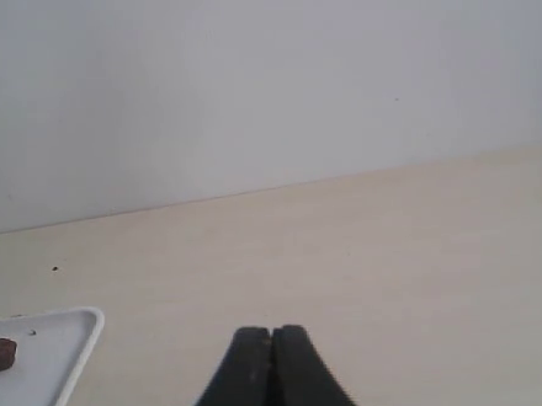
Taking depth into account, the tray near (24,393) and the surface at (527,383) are 34.7cm apart.
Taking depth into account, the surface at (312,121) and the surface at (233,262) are 18.7cm apart.
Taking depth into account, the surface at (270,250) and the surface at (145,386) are 19.0cm apart.
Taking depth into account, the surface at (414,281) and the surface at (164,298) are 21.4cm apart.
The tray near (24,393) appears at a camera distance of 44.7cm.
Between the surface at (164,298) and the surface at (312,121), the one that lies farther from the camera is the surface at (312,121).
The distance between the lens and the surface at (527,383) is 37.6cm.
